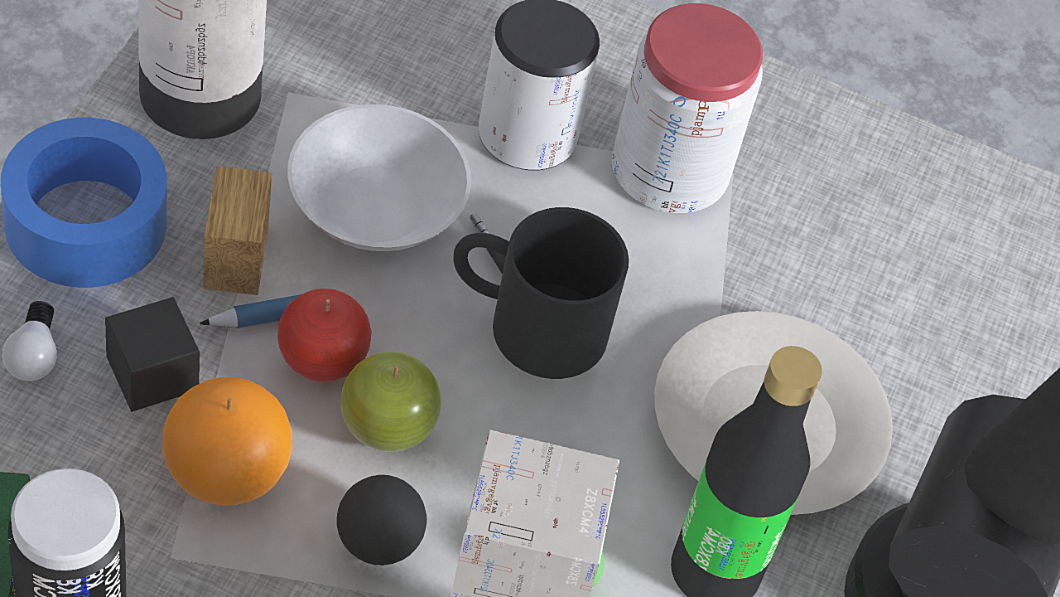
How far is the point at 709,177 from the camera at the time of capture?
1.614 metres

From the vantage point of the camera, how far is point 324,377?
1.494 meters

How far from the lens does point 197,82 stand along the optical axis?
1.581 m

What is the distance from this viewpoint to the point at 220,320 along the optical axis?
1.526 meters

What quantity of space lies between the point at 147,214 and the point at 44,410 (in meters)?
0.150

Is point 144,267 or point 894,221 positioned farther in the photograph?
point 894,221

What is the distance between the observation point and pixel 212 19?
1.531 m

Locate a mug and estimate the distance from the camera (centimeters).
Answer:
(560, 270), 157.6 centimeters

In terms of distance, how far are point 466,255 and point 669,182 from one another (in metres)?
0.170

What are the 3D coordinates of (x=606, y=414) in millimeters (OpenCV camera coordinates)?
(52, 78, 1535)

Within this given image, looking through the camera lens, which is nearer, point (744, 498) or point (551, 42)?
point (744, 498)

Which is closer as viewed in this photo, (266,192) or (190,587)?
(190,587)

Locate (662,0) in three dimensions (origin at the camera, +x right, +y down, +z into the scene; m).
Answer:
(0.171, -0.383, 2.924)

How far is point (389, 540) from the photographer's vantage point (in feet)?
4.608

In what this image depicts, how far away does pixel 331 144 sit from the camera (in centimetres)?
161.7

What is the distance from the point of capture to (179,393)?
58.84 inches

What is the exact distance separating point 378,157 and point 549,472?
45.3 centimetres

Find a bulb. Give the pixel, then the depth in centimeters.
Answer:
(31, 345), 146.7 centimeters

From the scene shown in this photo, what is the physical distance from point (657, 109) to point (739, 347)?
173 mm
